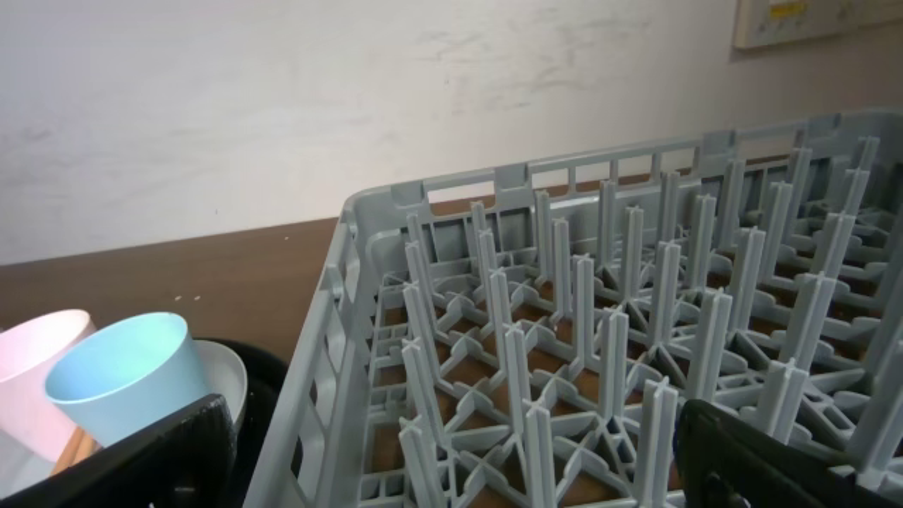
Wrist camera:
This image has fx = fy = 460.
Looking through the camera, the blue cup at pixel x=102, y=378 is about 290 millimeters away.
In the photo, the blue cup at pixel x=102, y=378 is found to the left of the gripper.
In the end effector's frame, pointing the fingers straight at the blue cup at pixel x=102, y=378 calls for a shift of 222 millimeters to the left and 123 millimeters down.
